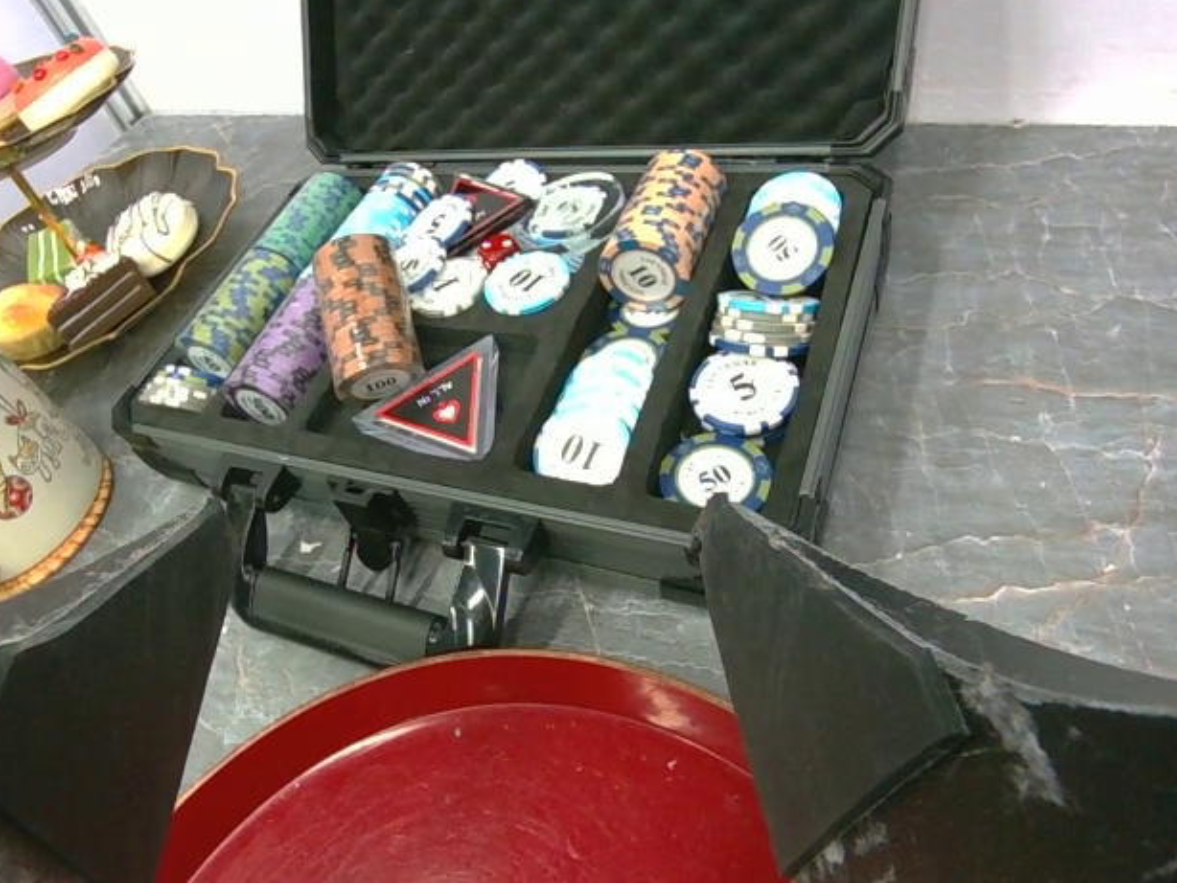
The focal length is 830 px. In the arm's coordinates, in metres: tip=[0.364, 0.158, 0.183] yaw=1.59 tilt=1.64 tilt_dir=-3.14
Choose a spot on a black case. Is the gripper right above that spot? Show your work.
Black case: pixel (576, 67)
Going straight down, the gripper lands at: (615, 819)
Offset right in the image ≈ 0.033 m (measured in the arm's xy plane; from this camera angle, the point appears left of the landing spot)
Offset up in the image ≈ 0.347 m
Image right, in the arm's axes = (cos(yaw), sin(yaw)) = (cos(1.59), sin(1.59)) = (-0.019, 1.000)
Image up, in the arm's axes = (-sin(yaw), cos(yaw)) = (-1.000, -0.019)
Move = offset right * image right + offset up * image up = 0.033 * (-0.019, 1.000) + 0.347 * (-1.000, -0.019) = (-0.348, 0.026) m
Goal = tip + move = (0.364, 0.158) + (-0.348, 0.026) = (0.016, 0.184) m
Distance to move = sqrt((-0.348)^2 + 0.026^2) = 0.349 m
Lined up (within 0.02 m)? 0.349 >= 0.02, so no
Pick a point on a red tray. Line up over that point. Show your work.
Red tray: pixel (497, 767)
Going straight down, the gripper lands at: (615, 819)
Offset right in the image ≈ -0.040 m
Offset up in the image ≈ 0.021 m
Image right, in the arm's axes = (cos(yaw), sin(yaw)) = (cos(1.59), sin(1.59)) = (-0.019, 1.000)
Image up, in the arm's axes = (-sin(yaw), cos(yaw)) = (-1.000, -0.019)
Move = offset right * image right + offset up * image up = -0.040 * (-0.019, 1.000) + 0.021 * (-1.000, -0.019) = (-0.020, -0.040) m
Goal = tip + move = (0.364, 0.158) + (-0.020, -0.040) = (0.344, 0.118) m
Distance to move = sqrt((-0.020)^2 + (-0.040)^2) = 0.045 m
Lined up to begin with (within 0.02 m)? 0.045 >= 0.02, so no
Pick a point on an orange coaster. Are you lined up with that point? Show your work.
Orange coaster: pixel (91, 523)
Going straight down, the gripper lands at: (615, 819)
Offset right in the image ≈ -0.261 m
Offset up in the image ≈ 0.171 m
Image right, in the arm's axes = (cos(yaw), sin(yaw)) = (cos(1.59), sin(1.59)) = (-0.019, 1.000)
Image up, in the arm's axes = (-sin(yaw), cos(yaw)) = (-1.000, -0.019)
Move = offset right * image right + offset up * image up = -0.261 * (-0.019, 1.000) + 0.171 * (-1.000, -0.019) = (-0.166, -0.264) m
Goal = tip + move = (0.364, 0.158) + (-0.166, -0.264) = (0.198, -0.106) m
Distance to move = sqrt((-0.166)^2 + (-0.264)^2) = 0.312 m
Lined up (within 0.02 m)? 0.312 >= 0.02, so no
